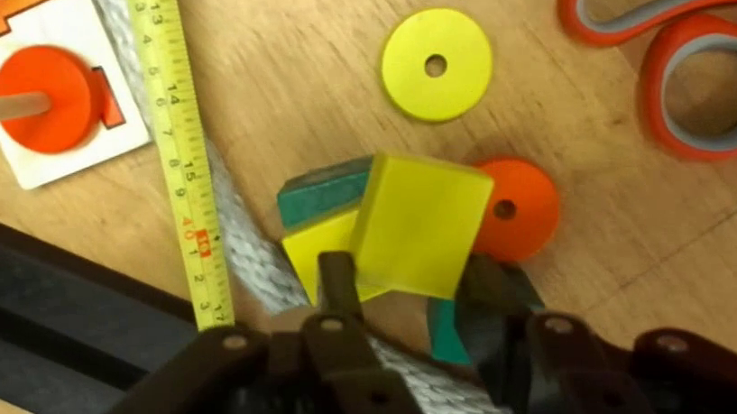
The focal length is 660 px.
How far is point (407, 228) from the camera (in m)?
0.165
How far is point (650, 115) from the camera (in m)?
0.212
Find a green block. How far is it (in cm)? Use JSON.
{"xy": [327, 189], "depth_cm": 21.2}
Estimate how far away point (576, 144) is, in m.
0.227
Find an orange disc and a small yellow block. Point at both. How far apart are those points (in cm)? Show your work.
Orange disc: pixel (46, 69), depth ≈ 22.3 cm
Small yellow block: pixel (427, 194), depth ≈ 16.3 cm
Difference across the image ≈ 12.3 cm
Depth difference = 22.3 − 16.3 = 6.0 cm
Straight-line distance = √(difference across the image² + depth difference²) = √(12.3² + 6.0²) = 13.7 cm
